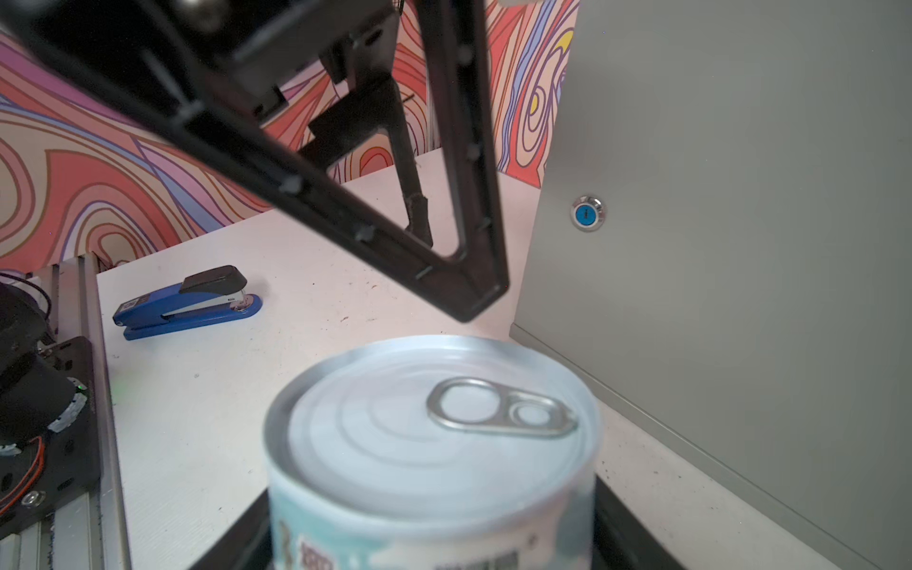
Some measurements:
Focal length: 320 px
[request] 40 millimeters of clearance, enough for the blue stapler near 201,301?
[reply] No
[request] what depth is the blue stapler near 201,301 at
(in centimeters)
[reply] Approx. 38.7 centimeters
